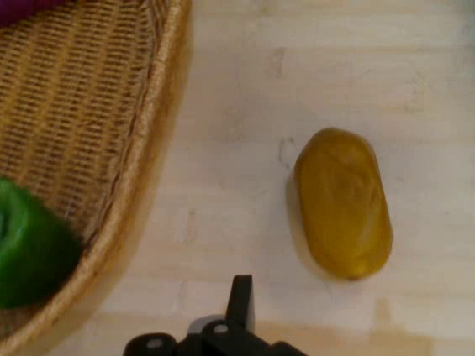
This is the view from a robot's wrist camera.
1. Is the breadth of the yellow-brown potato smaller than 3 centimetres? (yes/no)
No.
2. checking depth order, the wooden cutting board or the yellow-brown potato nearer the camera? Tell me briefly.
The nearer one is the yellow-brown potato.
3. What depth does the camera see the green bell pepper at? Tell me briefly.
Its depth is about 27 centimetres.
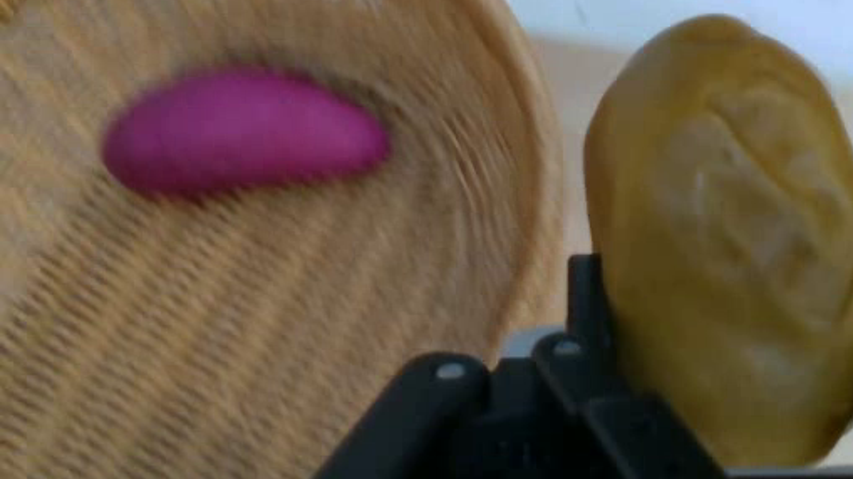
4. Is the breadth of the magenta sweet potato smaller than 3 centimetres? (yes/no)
No.
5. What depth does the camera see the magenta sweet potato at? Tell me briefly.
Its depth is about 40 centimetres.
